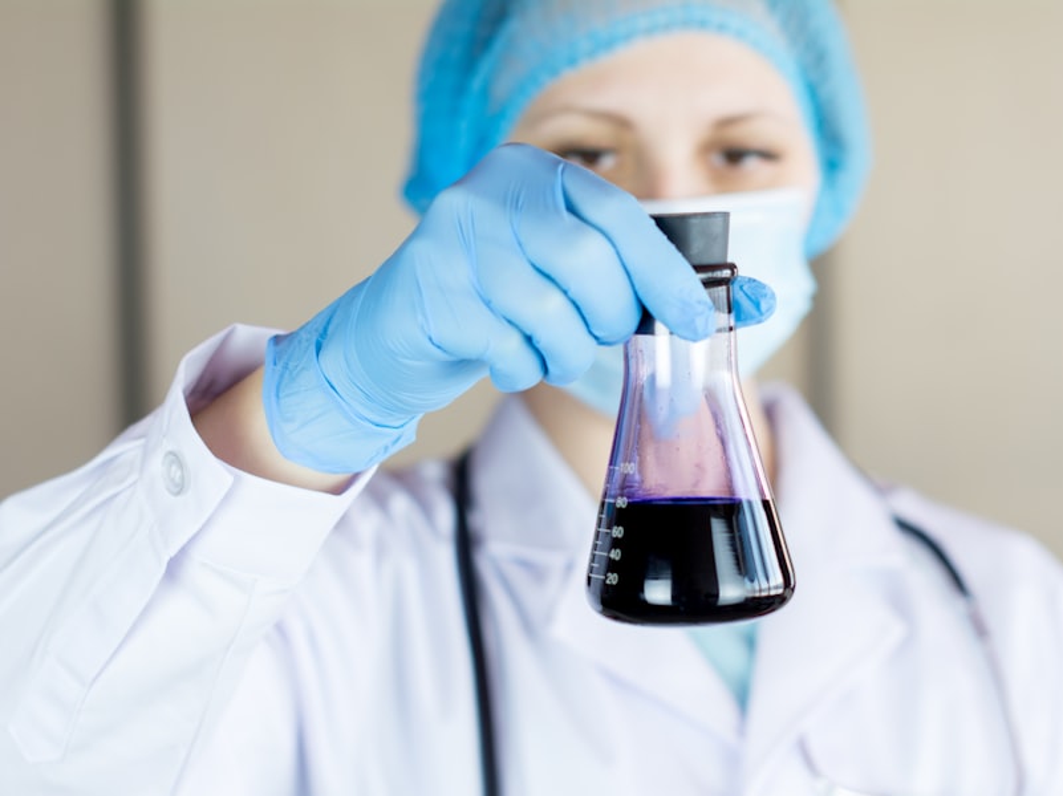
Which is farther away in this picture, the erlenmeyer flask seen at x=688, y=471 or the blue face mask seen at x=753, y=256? The blue face mask is the more distant one.
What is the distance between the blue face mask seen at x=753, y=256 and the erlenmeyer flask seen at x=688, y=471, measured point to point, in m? That's roughly 0.183 metres.
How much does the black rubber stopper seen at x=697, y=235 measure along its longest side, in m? Best guess, 0.026 metres.
